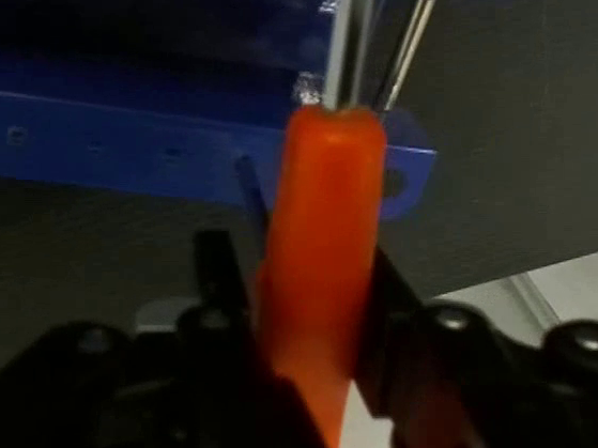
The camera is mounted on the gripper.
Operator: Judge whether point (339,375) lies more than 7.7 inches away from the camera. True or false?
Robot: false
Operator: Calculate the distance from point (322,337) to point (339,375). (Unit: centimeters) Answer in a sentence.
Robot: The distance separating point (322,337) and point (339,375) is roughly 0.9 centimeters.
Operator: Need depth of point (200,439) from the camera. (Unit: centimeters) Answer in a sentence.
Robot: The range from the camera to point (200,439) is 10.5 centimeters.
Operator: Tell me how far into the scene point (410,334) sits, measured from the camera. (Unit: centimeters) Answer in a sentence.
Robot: The distance between the lens and point (410,334) is 13.5 centimeters.
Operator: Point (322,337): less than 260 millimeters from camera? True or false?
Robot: true
